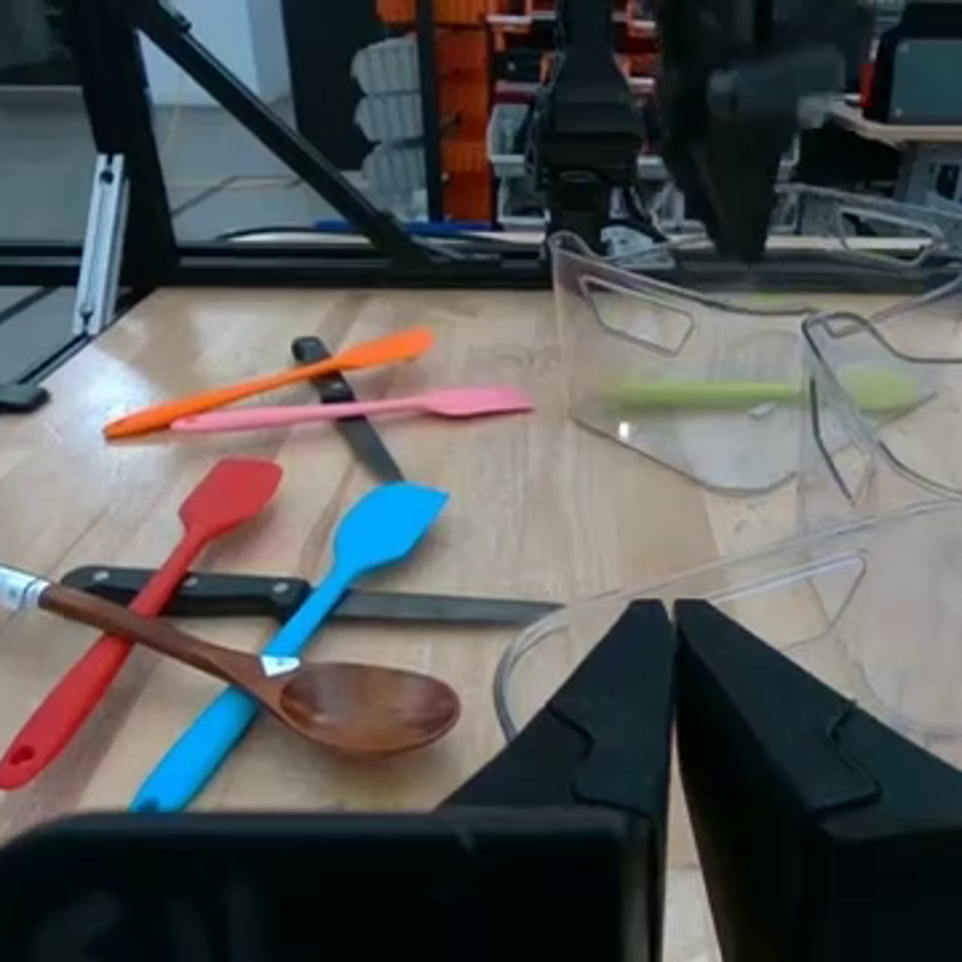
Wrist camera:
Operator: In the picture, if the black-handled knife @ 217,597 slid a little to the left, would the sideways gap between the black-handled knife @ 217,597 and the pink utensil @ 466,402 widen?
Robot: Yes
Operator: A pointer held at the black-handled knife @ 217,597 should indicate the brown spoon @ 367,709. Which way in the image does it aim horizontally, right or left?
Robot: Right
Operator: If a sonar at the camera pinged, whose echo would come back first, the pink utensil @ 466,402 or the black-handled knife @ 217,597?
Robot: The black-handled knife
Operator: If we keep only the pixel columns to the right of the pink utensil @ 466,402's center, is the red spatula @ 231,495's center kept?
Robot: No
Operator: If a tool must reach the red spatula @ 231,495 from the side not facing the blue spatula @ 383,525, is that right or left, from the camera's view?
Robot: Left
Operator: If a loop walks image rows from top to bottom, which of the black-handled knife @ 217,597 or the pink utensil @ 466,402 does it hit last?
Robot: The black-handled knife
